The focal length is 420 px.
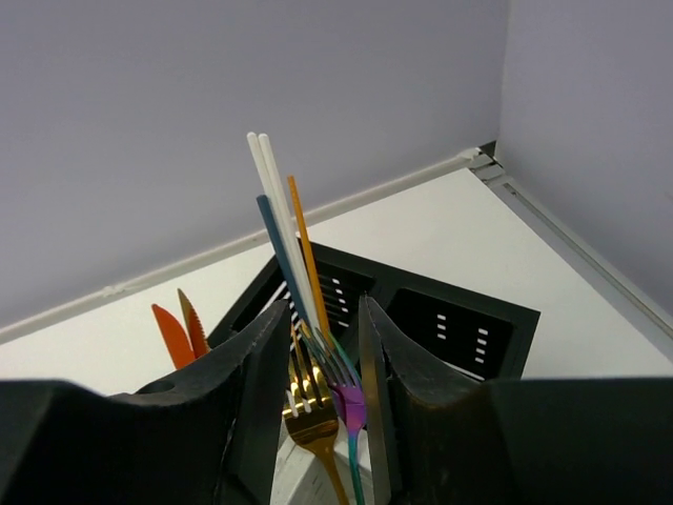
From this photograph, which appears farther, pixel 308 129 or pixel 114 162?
pixel 308 129

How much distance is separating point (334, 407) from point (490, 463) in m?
0.191

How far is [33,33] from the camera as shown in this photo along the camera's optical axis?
13.30 inches

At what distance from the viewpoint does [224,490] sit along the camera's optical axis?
2.68 inches

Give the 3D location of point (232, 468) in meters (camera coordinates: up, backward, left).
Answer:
(-0.034, -0.067, 0.017)

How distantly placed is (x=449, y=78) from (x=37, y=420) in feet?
1.776

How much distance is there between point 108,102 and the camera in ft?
1.285

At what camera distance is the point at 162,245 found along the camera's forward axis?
520 mm

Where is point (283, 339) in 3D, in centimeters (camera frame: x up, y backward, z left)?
(-2.4, -12.0, 1.6)

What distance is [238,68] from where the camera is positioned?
1.349 feet

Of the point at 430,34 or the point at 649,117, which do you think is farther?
the point at 430,34

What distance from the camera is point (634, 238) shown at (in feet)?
1.326

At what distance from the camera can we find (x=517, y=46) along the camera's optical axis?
1.546 ft

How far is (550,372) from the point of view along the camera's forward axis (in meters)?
0.348

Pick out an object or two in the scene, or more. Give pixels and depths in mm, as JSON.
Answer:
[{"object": "orange-red blade", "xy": [166, 329], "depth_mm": 243}, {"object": "purple-and-teal fork", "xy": [349, 404], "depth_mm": 210}, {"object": "orange stick", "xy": [304, 234], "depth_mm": 303}]

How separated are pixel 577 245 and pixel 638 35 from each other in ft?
0.690

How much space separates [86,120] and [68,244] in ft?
0.526

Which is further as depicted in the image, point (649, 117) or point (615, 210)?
point (615, 210)
